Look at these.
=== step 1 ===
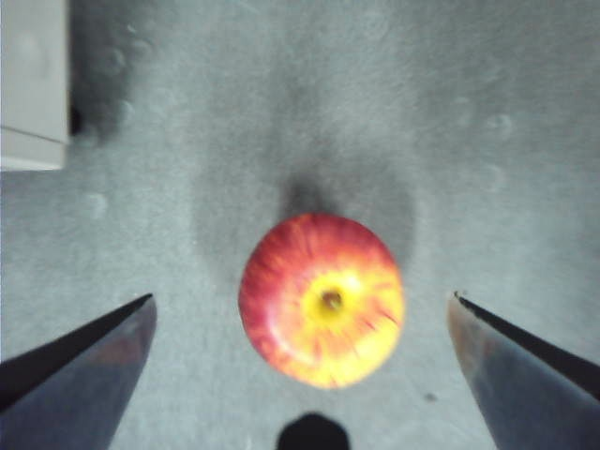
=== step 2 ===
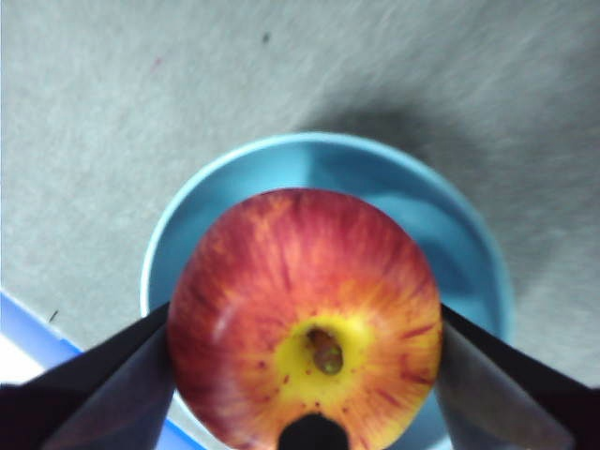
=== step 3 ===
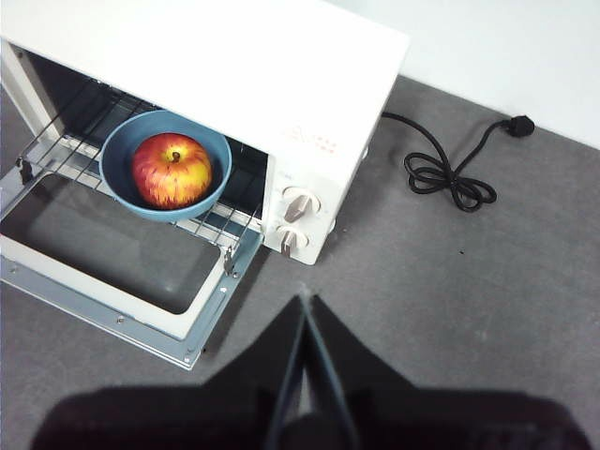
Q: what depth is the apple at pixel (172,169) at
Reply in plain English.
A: The camera is 38.0 cm from the apple at pixel (172,169).
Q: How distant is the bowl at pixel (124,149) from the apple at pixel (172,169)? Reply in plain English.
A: approx 7.4 cm
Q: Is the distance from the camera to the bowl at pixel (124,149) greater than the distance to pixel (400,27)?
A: nope
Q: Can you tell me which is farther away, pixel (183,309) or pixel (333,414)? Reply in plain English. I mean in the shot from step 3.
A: I'd go with pixel (183,309).
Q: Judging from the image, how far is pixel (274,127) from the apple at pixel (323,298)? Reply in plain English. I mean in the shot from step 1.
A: 10.7 cm
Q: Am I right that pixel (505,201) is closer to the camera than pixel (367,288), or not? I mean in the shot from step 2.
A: nope
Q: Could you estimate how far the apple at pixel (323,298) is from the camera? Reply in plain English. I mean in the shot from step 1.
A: Roughly 17.4 cm.
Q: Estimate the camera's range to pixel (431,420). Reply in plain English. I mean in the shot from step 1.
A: 23.2 cm from the camera.
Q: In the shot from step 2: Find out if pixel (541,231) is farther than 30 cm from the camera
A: nope
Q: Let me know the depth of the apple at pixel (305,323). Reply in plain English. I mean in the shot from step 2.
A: The apple at pixel (305,323) sits about 8.8 cm away.
